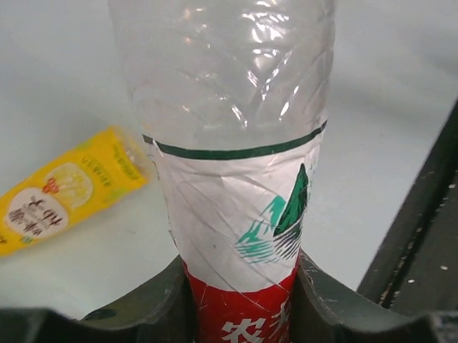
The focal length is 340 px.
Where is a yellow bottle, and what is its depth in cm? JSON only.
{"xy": [105, 168], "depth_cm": 31.1}
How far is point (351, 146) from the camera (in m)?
0.380
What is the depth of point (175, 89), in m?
0.073
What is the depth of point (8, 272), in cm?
35.7
